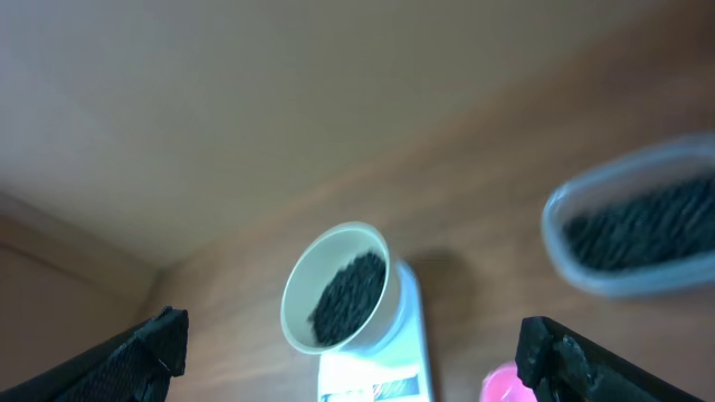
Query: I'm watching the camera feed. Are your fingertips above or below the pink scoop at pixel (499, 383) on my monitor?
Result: above
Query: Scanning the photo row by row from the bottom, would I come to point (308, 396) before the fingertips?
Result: yes
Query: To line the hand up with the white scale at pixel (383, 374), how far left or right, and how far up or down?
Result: right 3.4 cm / down 29.5 cm
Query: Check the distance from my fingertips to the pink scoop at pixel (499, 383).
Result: 31.4 cm
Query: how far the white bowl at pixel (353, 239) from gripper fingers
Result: 40.7 cm
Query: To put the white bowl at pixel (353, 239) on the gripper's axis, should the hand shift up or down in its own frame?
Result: down
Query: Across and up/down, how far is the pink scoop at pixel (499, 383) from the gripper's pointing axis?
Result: right 13.7 cm / down 22.8 cm
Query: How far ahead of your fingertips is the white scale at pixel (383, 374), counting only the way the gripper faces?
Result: 23.2 cm
